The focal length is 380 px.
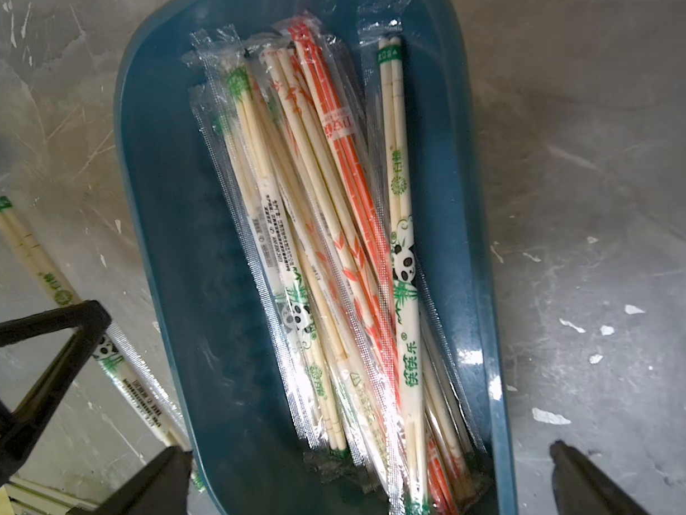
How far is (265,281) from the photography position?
0.22m

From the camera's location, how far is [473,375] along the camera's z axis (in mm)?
185

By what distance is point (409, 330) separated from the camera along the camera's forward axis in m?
0.17

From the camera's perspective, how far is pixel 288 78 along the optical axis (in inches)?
6.85

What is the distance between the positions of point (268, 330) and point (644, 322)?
18.5cm

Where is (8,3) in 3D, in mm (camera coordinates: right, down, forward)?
(-274, -195, 316)

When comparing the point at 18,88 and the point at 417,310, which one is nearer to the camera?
the point at 417,310

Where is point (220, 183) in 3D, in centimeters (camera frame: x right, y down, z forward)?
(-6.7, -3.8, 21.0)

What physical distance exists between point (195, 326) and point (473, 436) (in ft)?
0.50

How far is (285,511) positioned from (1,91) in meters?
0.41

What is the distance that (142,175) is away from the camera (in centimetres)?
18.1

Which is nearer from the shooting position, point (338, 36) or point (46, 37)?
point (338, 36)

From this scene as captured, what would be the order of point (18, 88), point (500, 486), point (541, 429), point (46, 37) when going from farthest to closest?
point (18, 88) > point (46, 37) > point (541, 429) > point (500, 486)

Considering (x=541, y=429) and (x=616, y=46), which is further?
(x=541, y=429)

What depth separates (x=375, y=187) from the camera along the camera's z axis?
6.95 inches

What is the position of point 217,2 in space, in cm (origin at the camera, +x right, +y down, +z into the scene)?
(-4.8, -9.1, 14.4)

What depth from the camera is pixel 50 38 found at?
0.30 m

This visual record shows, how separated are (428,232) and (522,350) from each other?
69 millimetres

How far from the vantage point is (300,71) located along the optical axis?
177 mm

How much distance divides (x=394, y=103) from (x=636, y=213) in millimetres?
105

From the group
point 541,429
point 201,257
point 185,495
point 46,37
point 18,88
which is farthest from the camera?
point 18,88

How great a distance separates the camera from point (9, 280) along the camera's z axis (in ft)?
1.41

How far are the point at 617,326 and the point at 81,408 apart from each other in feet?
1.60
